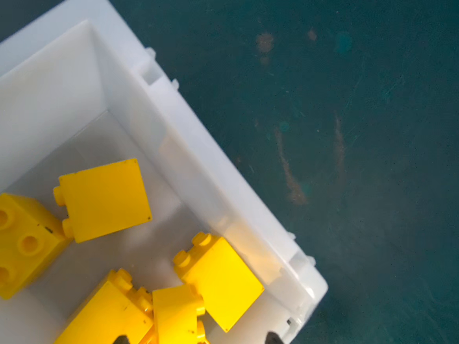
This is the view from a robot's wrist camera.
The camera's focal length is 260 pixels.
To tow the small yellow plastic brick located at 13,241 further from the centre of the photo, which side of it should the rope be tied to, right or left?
left
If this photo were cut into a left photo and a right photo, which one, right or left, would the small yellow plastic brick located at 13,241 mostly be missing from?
right
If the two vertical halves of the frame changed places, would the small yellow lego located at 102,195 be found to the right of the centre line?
yes
